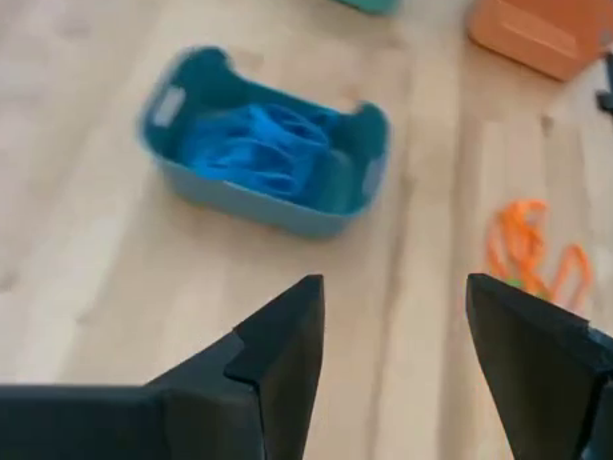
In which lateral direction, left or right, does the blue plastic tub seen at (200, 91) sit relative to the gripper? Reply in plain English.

To grasp the blue plastic tub seen at (200, 91), the jaws have to slide left.

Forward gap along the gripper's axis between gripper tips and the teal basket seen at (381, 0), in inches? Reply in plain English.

The approach depth from the fingertips to the teal basket seen at (381, 0) is about 15.1 inches.

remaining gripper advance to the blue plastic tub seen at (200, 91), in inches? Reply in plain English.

Looking down the gripper's axis, the fingertips are behind the blue plastic tub seen at (200, 91) by 9.3 inches.

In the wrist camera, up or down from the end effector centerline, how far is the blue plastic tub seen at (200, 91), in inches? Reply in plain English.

In gripper coordinates, the vertical delta from the gripper's pointing axis to the blue plastic tub seen at (200, 91) is 1.5 inches up.

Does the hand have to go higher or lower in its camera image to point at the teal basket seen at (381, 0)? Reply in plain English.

To be aimed dead at the teal basket seen at (381, 0), I should move in my camera view up.

